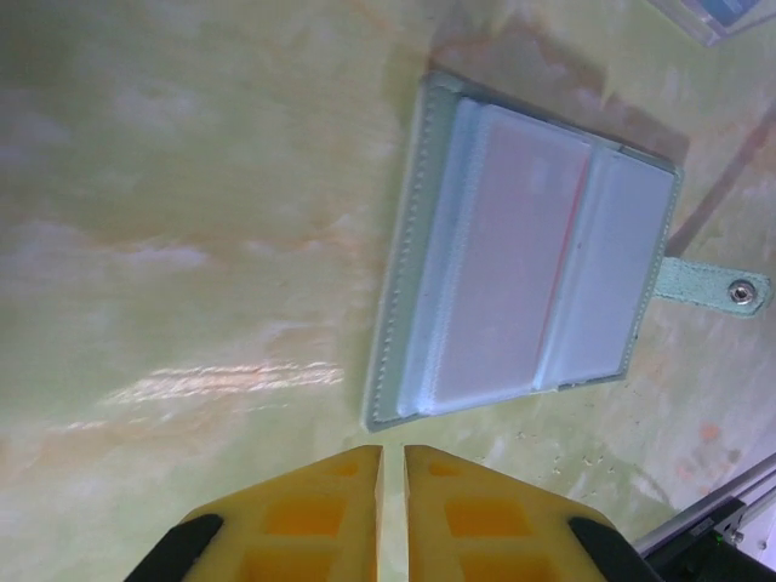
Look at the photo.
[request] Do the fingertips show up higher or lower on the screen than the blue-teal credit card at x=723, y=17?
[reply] lower
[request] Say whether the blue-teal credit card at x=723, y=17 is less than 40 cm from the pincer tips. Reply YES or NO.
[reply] YES
